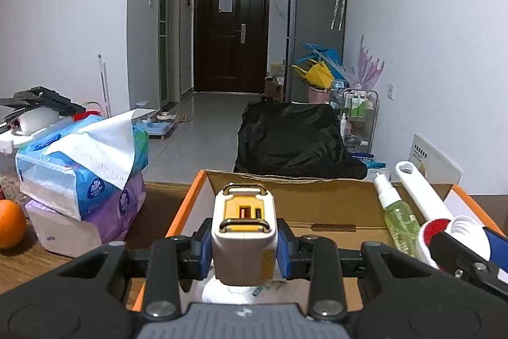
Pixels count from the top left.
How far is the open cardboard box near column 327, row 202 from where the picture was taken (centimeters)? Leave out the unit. 32.6
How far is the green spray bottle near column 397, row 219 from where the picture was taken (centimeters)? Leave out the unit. 26.6
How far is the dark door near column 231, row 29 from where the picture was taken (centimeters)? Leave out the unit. 415.8
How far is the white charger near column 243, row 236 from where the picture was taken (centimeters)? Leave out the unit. 12.0
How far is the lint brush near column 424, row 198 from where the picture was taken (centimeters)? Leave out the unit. 26.4
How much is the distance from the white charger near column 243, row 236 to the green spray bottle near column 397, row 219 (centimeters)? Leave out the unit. 21.9
